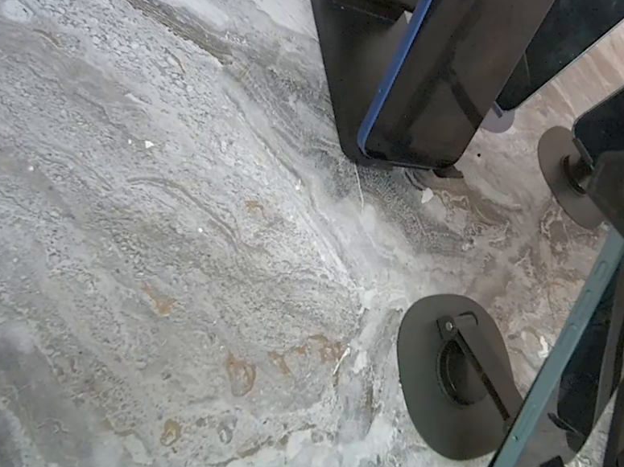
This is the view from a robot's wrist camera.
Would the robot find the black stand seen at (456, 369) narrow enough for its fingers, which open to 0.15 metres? yes
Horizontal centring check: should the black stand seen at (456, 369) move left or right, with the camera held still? left
